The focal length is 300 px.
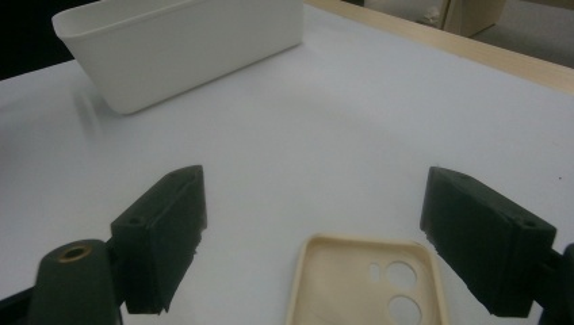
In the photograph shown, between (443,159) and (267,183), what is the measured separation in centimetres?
14.4

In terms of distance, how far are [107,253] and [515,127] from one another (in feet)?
1.014

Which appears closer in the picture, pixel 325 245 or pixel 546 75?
pixel 325 245

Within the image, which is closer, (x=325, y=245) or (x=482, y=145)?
(x=325, y=245)

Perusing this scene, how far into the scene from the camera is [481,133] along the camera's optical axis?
0.834ft

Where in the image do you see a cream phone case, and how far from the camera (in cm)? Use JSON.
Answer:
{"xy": [368, 283], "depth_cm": 17.5}

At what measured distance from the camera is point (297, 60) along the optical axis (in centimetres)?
37.8

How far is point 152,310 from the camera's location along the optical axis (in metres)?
0.066

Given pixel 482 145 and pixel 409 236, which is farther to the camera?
pixel 482 145

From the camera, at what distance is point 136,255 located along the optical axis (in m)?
0.063

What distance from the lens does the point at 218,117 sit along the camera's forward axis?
0.308m

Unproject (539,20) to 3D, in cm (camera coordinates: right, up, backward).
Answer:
(161.7, 90.3, -187.2)

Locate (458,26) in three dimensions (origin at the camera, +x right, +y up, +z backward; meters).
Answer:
(1.022, 0.808, -1.737)

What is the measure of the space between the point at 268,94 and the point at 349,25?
7.97 inches

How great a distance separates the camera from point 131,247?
2.45 inches

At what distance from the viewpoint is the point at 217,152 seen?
0.888 ft

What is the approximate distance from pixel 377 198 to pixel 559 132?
172 mm

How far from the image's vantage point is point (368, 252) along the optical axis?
0.618 feet
